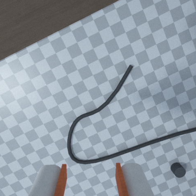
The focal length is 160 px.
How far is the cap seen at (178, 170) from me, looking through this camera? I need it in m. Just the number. 0.242
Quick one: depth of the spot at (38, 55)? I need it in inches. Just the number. 8.3
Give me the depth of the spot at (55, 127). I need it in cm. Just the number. 23.3
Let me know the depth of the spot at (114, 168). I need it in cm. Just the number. 25.1
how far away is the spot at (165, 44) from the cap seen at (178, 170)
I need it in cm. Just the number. 18.3
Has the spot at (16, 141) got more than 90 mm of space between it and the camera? yes
